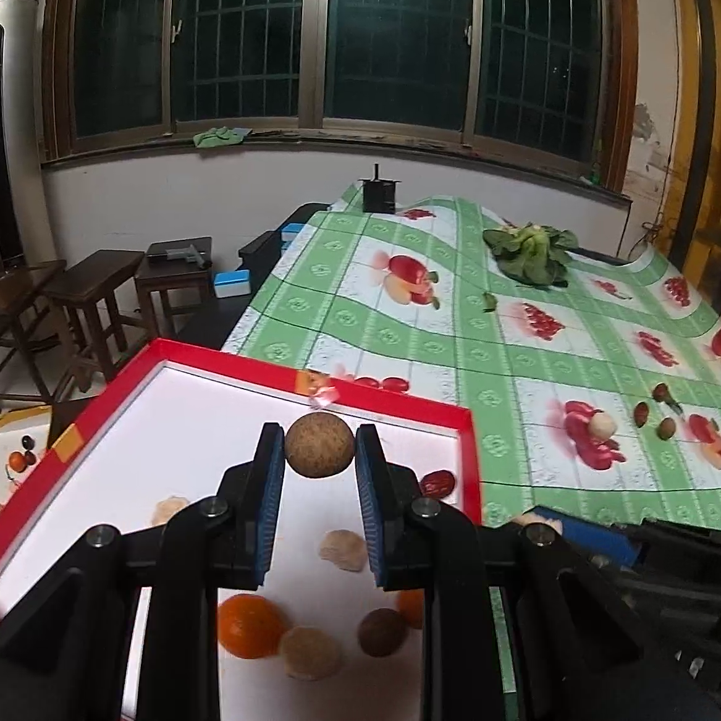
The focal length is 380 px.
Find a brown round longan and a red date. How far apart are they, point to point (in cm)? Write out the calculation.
Brown round longan: pixel (319, 446), depth ≈ 11.0 cm
Red date: pixel (438, 484), depth ≈ 21.8 cm
Difference in the image plane ≈ 9.5 cm
Depth difference = 21.8 − 11.0 = 10.8 cm
Distance = √(difference in the image plane² + depth difference²) = √(9.5² + 10.8²) = 14.4 cm
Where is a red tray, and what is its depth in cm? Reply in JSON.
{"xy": [469, 456], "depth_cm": 23.4}
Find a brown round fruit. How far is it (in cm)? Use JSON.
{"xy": [383, 632], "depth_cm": 14.1}
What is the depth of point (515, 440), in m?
0.276
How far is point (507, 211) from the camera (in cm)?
129.7
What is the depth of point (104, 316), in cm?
148.3
